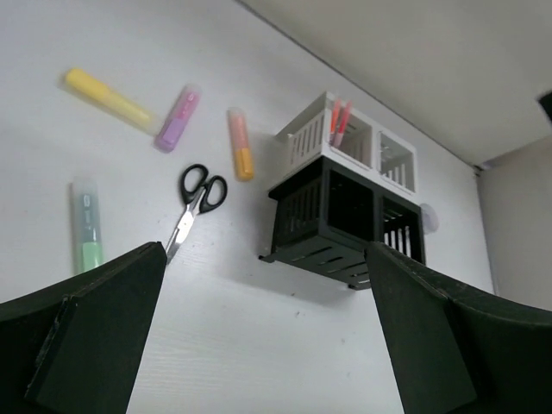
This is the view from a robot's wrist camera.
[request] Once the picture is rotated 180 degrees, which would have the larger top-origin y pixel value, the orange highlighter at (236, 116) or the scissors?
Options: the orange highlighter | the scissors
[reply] the orange highlighter
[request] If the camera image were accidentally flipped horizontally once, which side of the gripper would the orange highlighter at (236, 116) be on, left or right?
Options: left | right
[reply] right
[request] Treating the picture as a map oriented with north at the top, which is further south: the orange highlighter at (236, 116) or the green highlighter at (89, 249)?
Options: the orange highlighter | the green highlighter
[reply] the green highlighter
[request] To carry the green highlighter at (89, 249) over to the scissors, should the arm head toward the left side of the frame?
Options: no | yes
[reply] no
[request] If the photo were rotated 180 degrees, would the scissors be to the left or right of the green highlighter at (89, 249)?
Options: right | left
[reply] left
